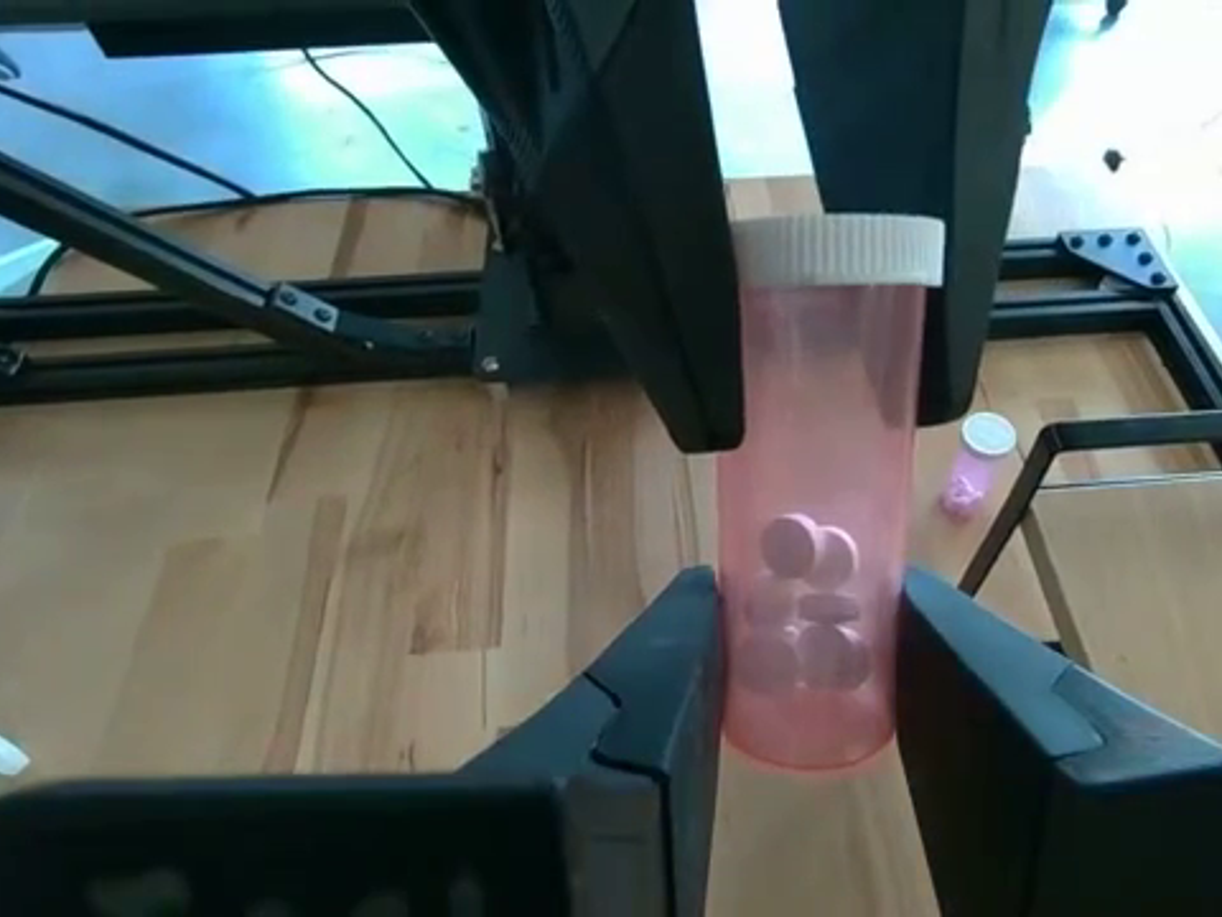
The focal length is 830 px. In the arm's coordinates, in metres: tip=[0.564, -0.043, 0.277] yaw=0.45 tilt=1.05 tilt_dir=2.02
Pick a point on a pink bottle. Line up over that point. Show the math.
Pink bottle: pixel (810, 574)
Spot straight below the gripper: (809, 597)
Gap right in the image ~ -0.001 m
Gap up in the image ~ -0.007 m (measured parallel to the ground, though from here the point appears above the landing spot)
Image right, in the arm's axes = (cos(yaw), sin(yaw)) = (cos(0.45), sin(0.45)) = (0.900, 0.435)
Image up, in the arm's axes = (-sin(yaw), cos(yaw)) = (-0.435, 0.900)
Move = gap right * image right + gap up * image up = -0.001 * (0.900, 0.435) + (-0.007) * (-0.435, 0.900) = (0.002, -0.007) m
New position = tip + move = (0.564, -0.043) + (0.002, -0.007) = (0.566, -0.050) m
Distance to move = sqrt(0.002**2 + (-0.007)**2) = 0.007 m
Already lined up (within 0.02 m)? 0.007 < 0.02, so yes
